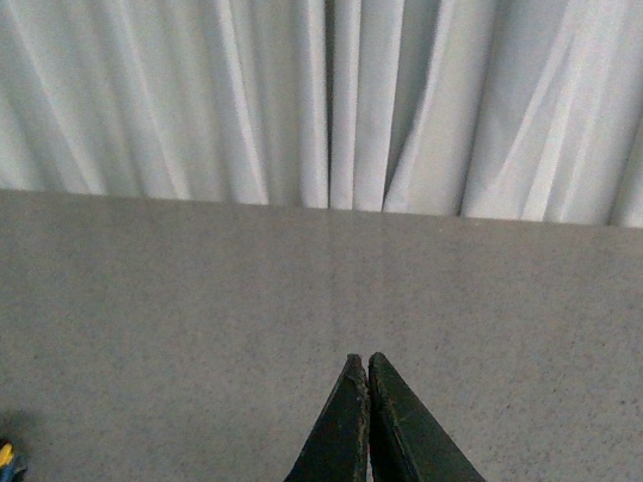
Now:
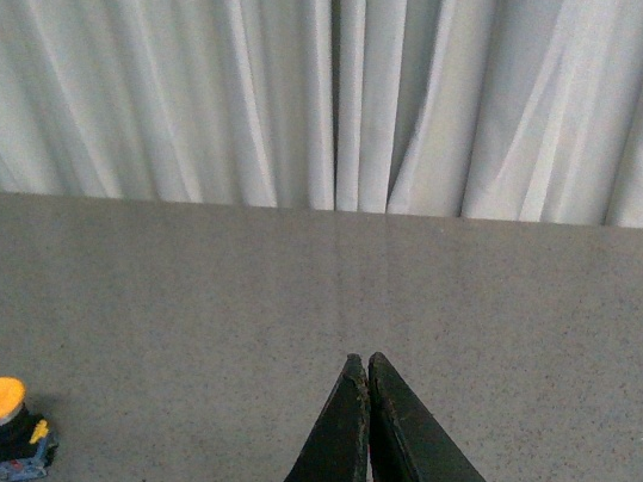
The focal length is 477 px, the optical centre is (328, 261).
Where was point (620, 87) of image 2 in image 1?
[630, 82]
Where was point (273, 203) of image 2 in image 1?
[264, 200]
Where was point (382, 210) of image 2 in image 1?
[378, 208]
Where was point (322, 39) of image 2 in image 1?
[316, 29]
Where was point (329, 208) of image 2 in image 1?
[323, 206]
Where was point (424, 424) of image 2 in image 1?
on the gripper
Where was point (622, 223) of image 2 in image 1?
[629, 224]
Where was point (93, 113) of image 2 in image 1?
[74, 106]
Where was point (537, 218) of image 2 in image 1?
[540, 218]
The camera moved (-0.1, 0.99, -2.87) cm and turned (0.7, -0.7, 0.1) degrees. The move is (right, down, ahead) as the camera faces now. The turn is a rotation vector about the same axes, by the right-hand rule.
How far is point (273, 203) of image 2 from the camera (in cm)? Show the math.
In image 1: (264, 200)
Lens distortion: small
Corrected for the turn = (264, 200) rotated by (-0.7, 0.7, -0.1) degrees = (270, 206)
Disparity in x = 270 − 273 = -3 px, too small to triangulate
Estimated depth ≈ 70.7 cm
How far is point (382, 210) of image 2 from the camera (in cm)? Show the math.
In image 1: (378, 208)
Lens distortion: small
Corrected for the turn = (378, 208) rotated by (-0.7, 0.7, -0.1) degrees = (384, 214)
Disparity in y = 214 − 210 = 4 px, too small to triangulate
Estimated depth ≈ 66.5 cm
